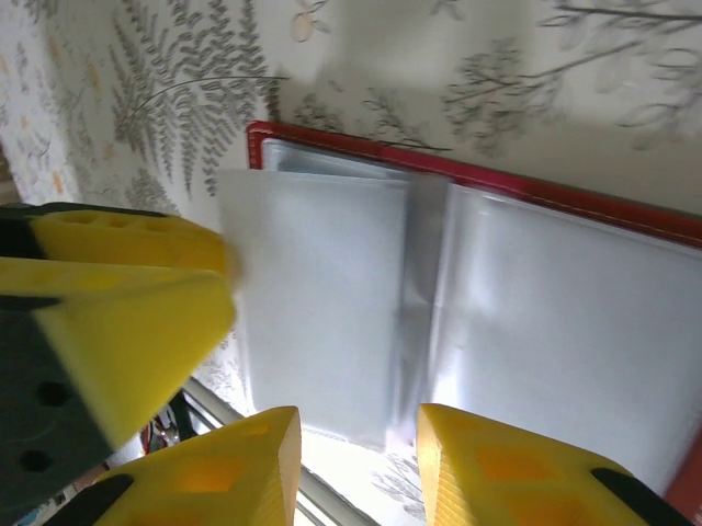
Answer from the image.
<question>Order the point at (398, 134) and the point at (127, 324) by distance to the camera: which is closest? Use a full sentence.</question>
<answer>In the comparison between the point at (398, 134) and the point at (127, 324), the closer to the camera is the point at (127, 324).</answer>
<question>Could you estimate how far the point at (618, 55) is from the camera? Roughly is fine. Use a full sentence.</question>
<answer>In this image, the depth of the point at (618, 55) is roughly 0.08 m.</answer>
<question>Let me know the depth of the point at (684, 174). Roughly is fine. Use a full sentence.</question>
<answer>The point at (684, 174) is at a depth of 0.08 m.</answer>
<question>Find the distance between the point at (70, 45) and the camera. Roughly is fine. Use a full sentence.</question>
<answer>The point at (70, 45) has a depth from the camera of 0.25 m.</answer>
